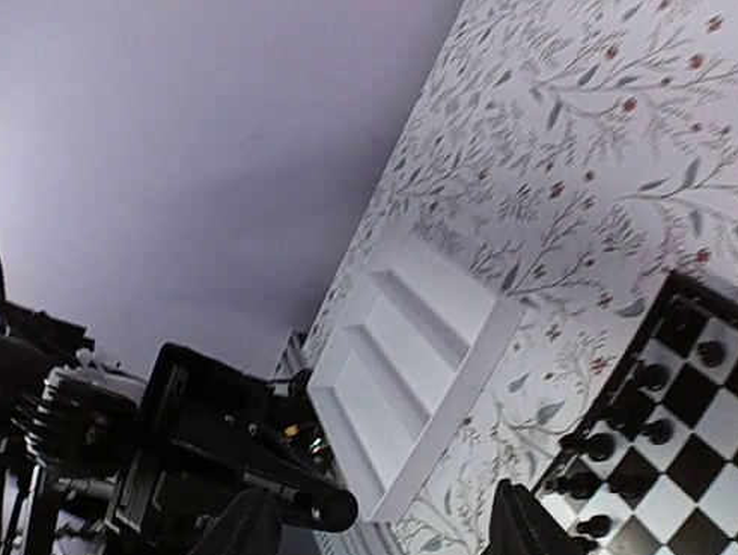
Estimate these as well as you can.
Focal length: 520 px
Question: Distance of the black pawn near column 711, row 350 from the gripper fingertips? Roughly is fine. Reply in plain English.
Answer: Looks like 0.26 metres.

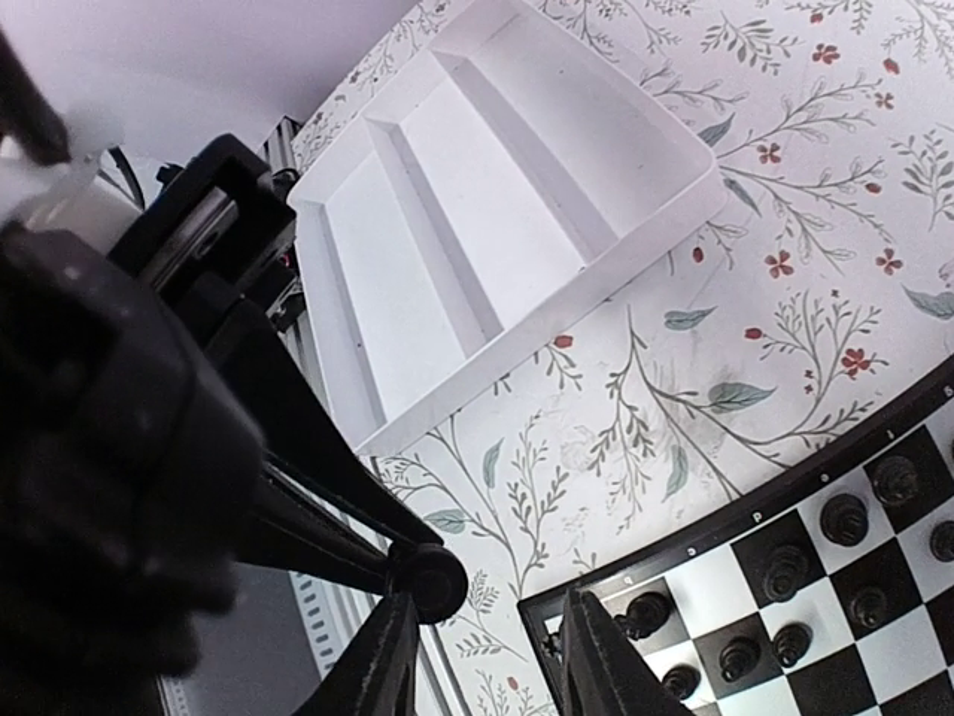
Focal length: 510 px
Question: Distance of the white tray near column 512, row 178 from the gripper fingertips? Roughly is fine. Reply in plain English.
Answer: Looks like 0.28 metres.

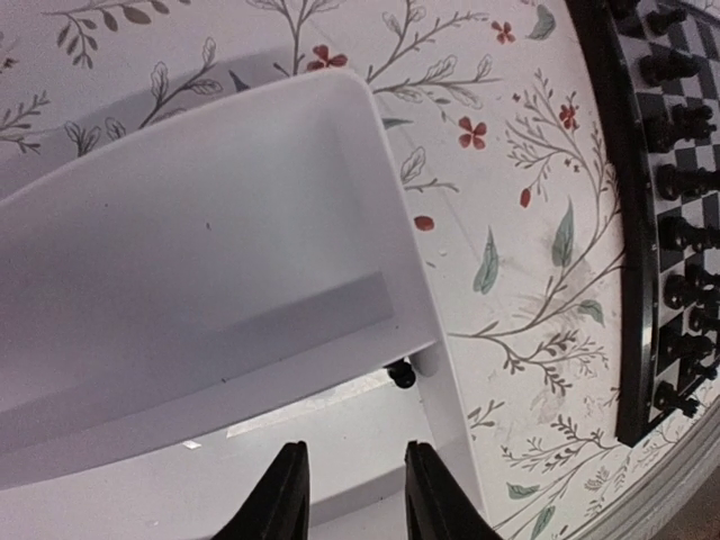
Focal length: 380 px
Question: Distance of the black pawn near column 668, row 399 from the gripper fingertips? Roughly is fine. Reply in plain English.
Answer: Looks like 0.20 metres.

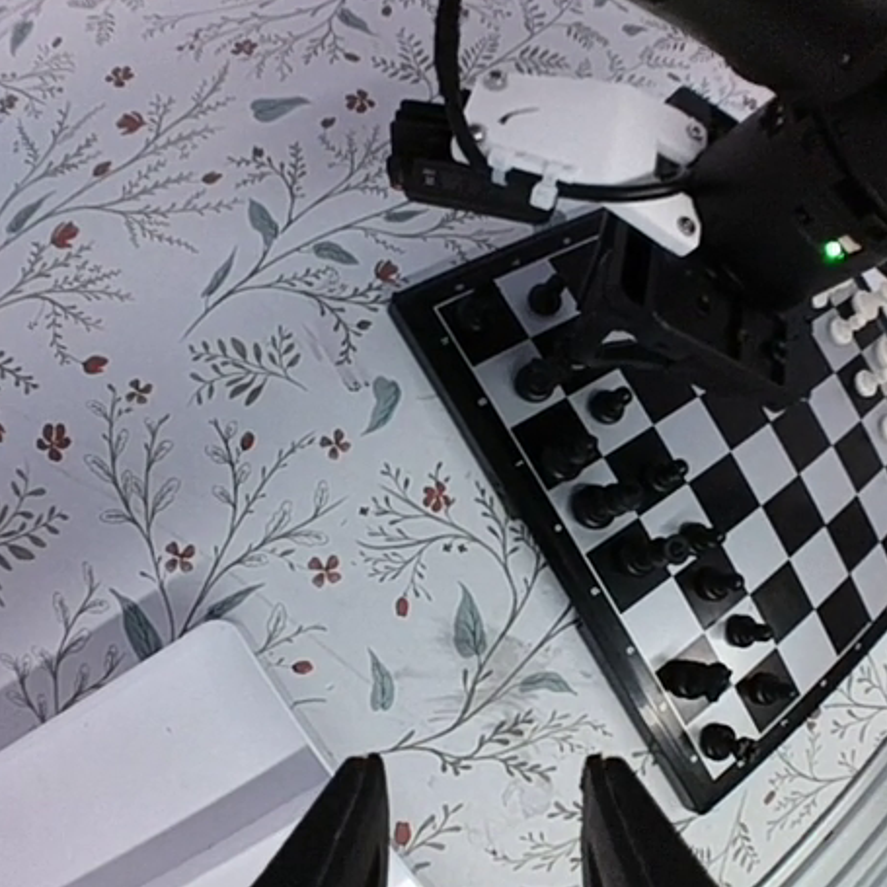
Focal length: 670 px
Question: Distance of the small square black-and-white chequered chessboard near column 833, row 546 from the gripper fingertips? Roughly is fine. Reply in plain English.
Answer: Looks like 0.29 metres.

